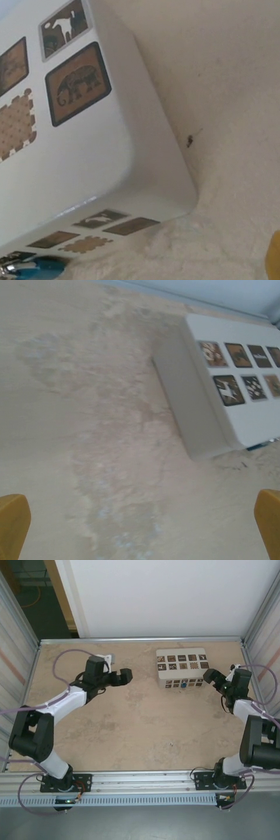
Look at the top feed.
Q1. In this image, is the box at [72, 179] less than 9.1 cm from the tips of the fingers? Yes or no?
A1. yes

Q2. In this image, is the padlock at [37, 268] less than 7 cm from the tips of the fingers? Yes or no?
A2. no

